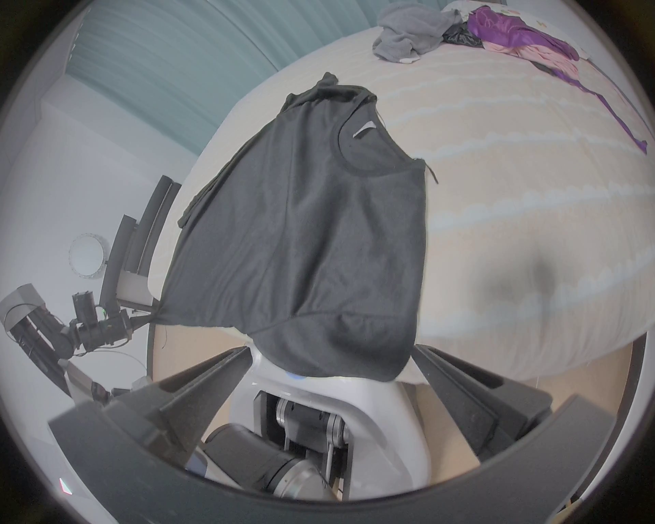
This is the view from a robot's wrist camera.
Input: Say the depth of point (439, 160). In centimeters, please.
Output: About 13.5 cm from the camera.
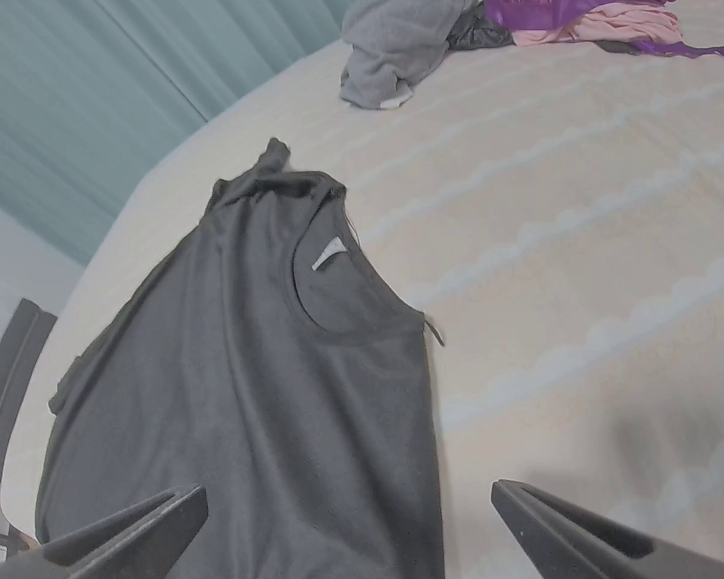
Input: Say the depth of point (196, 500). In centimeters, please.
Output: About 7.3 cm from the camera.
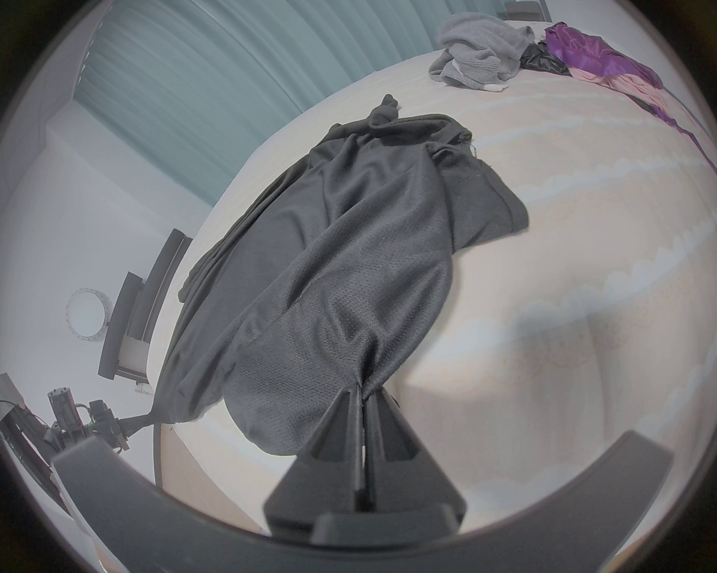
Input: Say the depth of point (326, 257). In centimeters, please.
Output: About 12.8 cm from the camera.
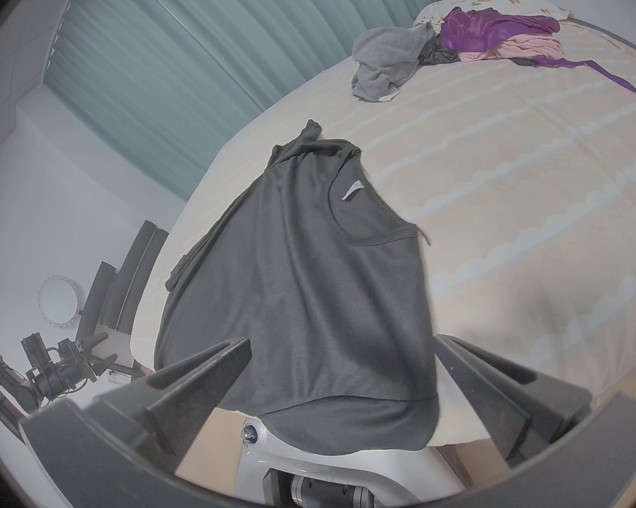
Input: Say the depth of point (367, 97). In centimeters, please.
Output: About 32.6 cm from the camera.
